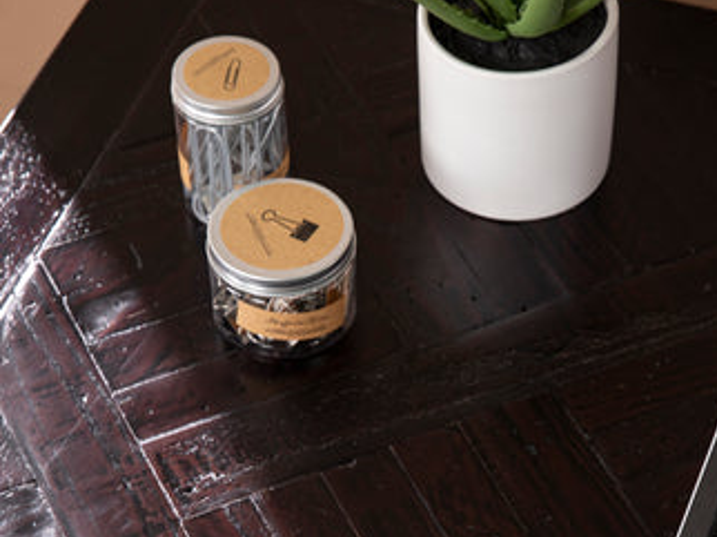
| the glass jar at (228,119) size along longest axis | 11 cm |
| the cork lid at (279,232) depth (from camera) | 133 cm |
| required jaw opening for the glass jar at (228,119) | 6 cm |
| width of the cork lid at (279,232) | 8 cm |
